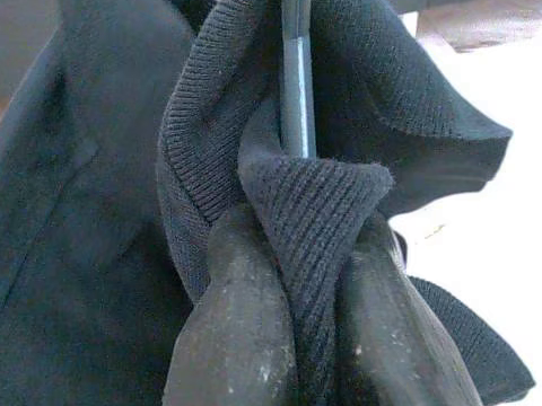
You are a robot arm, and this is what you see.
(1) i need the depth for the surface at (245,307)
I need it in centimetres.
Solution: 6 cm
(2) What's the length of the vector from the surface at (247,236) to the surface at (293,85), in centimetres?
Solution: 4 cm
(3) In this picture, how far from the camera is the surface at (268,347), in centimetres?
Solution: 5 cm
(4) Can you tell how far the surface at (293,85) is from the camera, in centimetres?
Solution: 10 cm
(5) distance camera the surface at (185,236)
I need it in centimetres.
Solution: 10 cm
(6) Find out if the surface at (449,232) is farther than 140 cm from the camera
Solution: nope
